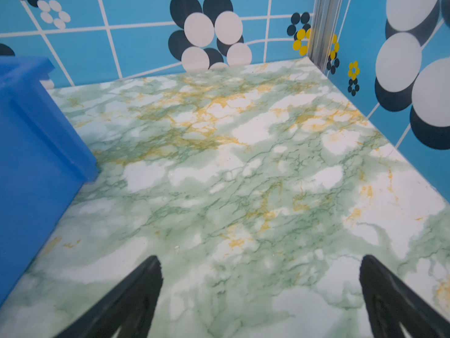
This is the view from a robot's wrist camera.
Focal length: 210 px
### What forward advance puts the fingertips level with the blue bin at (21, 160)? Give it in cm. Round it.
8 centimetres

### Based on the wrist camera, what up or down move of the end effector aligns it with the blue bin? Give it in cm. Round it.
1 centimetre up

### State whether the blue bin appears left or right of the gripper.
left

